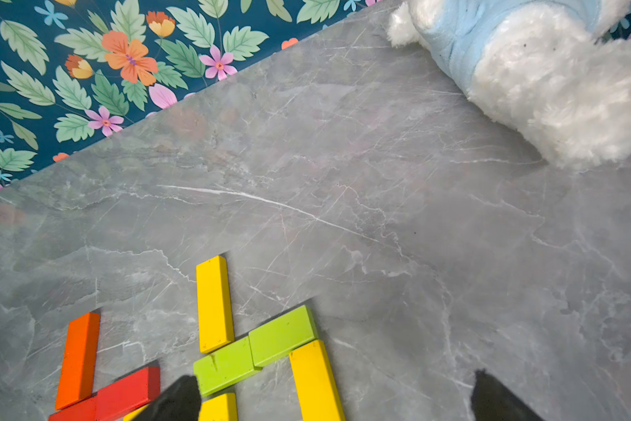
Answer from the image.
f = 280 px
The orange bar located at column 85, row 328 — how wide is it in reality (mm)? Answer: Around 37 mm
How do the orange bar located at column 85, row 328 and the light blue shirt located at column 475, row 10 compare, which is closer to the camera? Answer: The light blue shirt
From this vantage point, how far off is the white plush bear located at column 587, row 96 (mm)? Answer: Around 176 mm
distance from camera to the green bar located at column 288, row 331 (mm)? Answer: Around 254 mm
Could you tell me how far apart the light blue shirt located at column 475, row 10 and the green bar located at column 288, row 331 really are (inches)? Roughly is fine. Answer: Around 12 in
